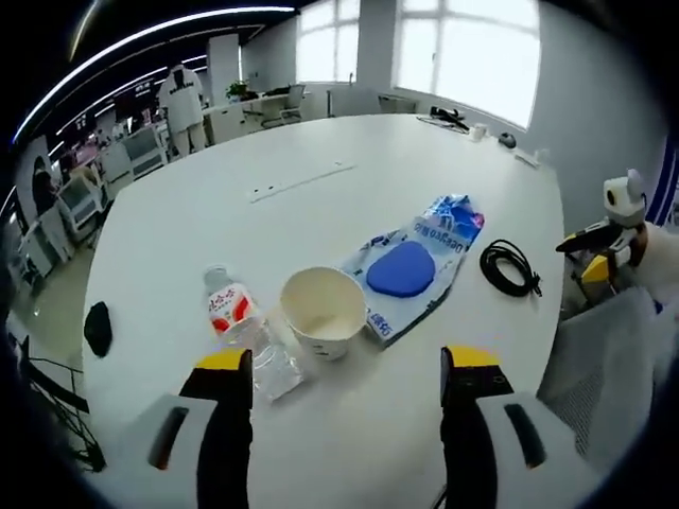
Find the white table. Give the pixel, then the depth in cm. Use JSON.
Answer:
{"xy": [212, 223], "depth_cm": 36.9}

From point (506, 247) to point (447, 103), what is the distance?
7.841 feet

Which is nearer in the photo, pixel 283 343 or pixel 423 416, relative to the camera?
pixel 423 416

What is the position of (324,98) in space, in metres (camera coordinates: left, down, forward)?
(0.346, -2.372, 2.835)

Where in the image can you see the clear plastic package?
[416, 274]

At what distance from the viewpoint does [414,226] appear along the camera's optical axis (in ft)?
1.182

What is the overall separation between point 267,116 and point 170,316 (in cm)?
348.1

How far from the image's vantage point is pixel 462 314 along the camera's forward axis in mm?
256

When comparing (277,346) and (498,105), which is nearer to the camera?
(277,346)

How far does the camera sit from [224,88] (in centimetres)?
357.2

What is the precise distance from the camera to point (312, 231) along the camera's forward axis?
0.359 metres

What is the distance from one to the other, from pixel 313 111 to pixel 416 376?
3.426m

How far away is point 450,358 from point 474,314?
0.704 feet

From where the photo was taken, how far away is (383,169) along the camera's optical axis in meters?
0.554

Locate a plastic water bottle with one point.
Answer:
(242, 333)

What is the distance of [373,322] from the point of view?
229mm

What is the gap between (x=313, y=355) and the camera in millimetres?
216

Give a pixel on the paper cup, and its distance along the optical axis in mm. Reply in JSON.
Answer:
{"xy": [325, 310], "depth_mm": 223}

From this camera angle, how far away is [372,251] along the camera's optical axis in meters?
0.320

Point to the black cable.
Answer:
(507, 266)

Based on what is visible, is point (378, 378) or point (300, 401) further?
point (378, 378)

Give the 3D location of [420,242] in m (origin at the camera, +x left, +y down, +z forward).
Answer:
(-0.115, -0.016, 0.337)
